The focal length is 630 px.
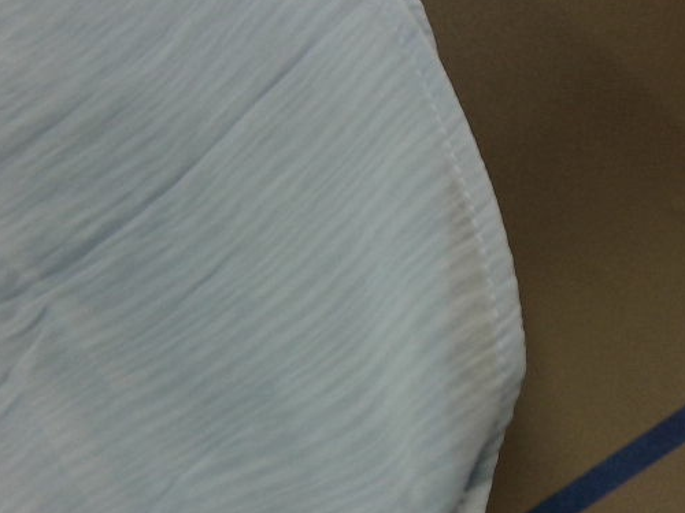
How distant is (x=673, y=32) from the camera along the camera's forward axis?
0.628 feet

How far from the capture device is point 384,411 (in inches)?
7.66

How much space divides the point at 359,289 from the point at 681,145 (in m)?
0.111

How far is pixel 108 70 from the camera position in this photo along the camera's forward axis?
0.212m

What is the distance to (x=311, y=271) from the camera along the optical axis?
210mm

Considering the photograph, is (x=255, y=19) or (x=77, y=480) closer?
(x=255, y=19)

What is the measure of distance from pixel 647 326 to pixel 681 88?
0.249ft

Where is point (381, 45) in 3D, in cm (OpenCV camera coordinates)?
(1.2, -6.8, 20.0)

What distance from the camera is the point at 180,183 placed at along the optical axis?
212mm

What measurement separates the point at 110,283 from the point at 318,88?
96 millimetres

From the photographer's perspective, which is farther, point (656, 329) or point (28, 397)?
point (28, 397)

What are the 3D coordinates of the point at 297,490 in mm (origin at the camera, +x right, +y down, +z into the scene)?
(-15, 77, 212)

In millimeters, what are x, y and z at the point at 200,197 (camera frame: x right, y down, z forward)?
(-47, -20, 211)

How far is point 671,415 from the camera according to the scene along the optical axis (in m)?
0.201

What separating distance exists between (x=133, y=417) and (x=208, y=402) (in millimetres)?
26

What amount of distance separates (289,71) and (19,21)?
94mm

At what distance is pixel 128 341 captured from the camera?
218mm

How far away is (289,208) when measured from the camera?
0.208m

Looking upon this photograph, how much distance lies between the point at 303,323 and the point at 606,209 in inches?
4.11

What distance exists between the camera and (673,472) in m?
0.202
